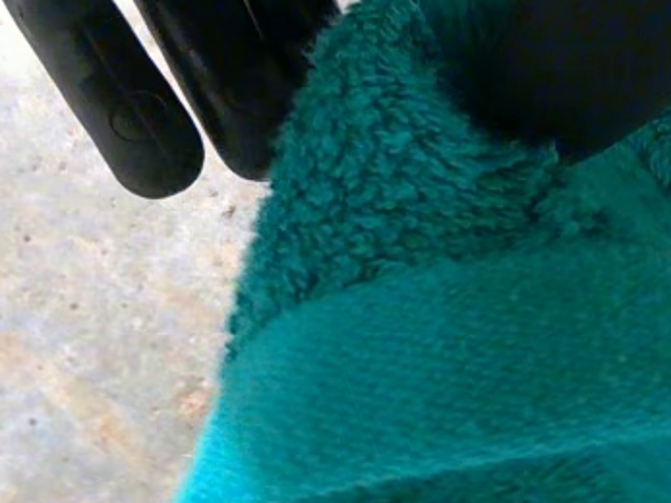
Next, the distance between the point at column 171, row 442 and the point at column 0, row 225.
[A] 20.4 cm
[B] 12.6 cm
A

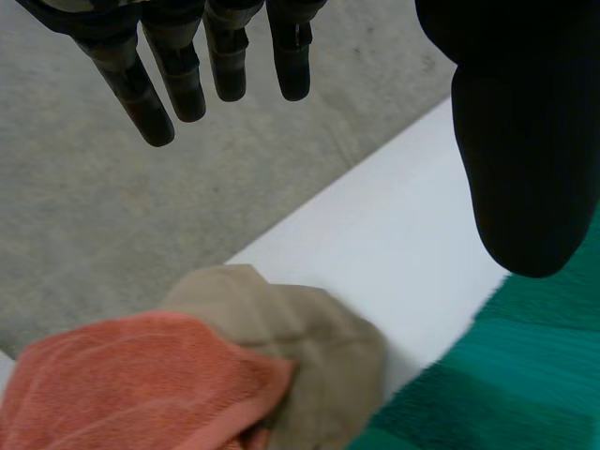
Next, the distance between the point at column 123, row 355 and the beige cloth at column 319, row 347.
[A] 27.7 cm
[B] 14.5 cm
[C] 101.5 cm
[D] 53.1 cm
B

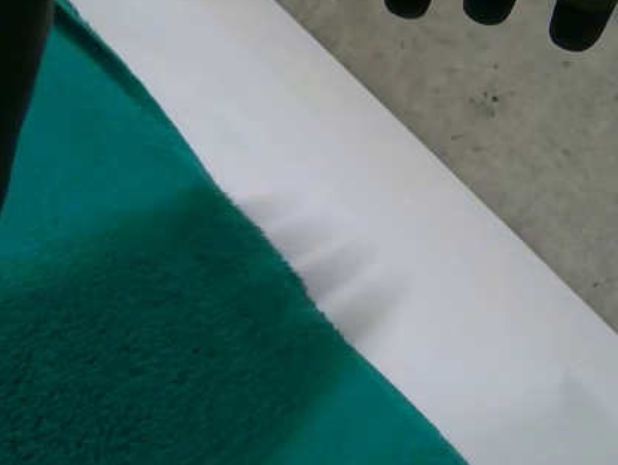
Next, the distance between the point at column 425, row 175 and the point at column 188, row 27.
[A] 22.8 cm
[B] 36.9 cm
A

